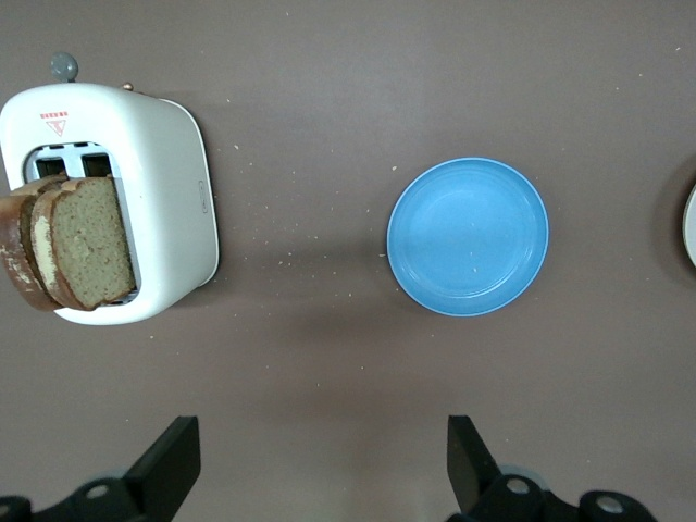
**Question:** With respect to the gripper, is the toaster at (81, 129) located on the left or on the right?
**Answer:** left

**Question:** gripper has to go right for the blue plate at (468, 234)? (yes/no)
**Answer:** yes

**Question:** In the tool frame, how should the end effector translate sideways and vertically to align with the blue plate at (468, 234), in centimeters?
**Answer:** 15.8 centimeters right, 6.9 centimeters up

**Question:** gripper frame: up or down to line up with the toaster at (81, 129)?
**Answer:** up

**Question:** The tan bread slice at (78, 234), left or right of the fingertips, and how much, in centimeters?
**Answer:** 21.2 centimeters left

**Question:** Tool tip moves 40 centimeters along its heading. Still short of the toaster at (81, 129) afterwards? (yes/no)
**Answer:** no

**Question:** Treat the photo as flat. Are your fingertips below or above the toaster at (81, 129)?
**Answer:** below

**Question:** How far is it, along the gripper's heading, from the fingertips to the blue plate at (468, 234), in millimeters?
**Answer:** 379 millimeters

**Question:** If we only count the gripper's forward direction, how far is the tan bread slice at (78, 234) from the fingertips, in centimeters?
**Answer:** 18.2 centimeters

